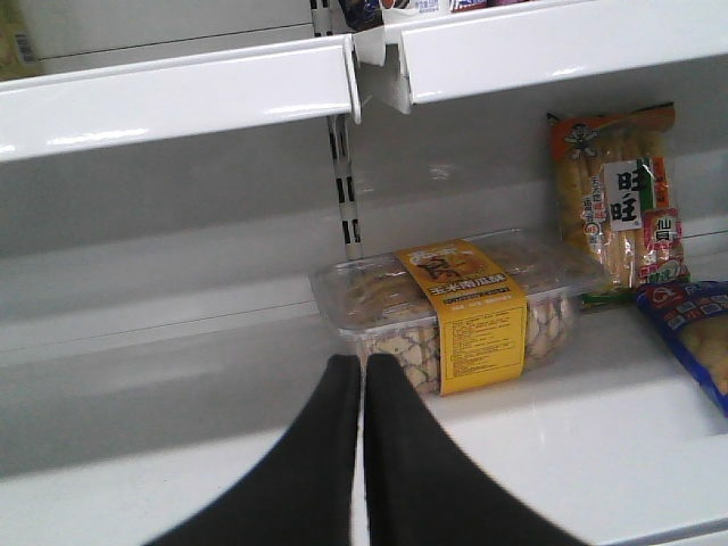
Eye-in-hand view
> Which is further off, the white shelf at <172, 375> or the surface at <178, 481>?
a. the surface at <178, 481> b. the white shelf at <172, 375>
b.
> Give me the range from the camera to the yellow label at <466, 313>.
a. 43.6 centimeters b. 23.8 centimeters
a.
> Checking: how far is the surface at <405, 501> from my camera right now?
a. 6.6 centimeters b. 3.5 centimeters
a.
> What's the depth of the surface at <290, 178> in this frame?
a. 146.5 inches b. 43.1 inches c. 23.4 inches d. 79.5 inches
c.
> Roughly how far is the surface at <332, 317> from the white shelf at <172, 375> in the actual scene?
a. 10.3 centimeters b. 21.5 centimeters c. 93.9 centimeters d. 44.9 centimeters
b.
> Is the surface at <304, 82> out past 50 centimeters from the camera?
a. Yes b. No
b.
